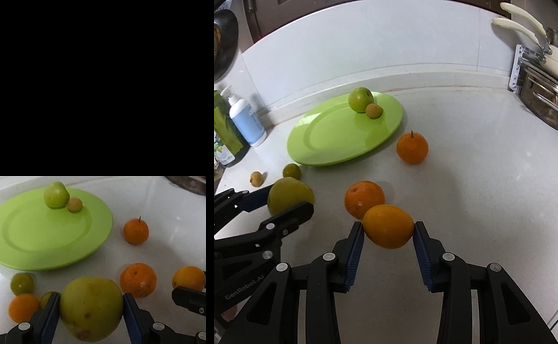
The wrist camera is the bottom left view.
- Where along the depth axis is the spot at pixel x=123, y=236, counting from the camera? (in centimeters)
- Roughly 25.9 cm.
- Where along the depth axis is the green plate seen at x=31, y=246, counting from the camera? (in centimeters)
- Roughly 21.5 cm.
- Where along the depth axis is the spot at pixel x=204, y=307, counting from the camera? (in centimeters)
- Roughly 10.1 cm.
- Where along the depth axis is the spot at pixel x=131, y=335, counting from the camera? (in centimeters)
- Roughly 9.0 cm.
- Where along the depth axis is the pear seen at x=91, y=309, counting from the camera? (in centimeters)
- Roughly 9.7 cm.
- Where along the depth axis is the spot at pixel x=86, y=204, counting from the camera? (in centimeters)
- Roughly 28.5 cm.
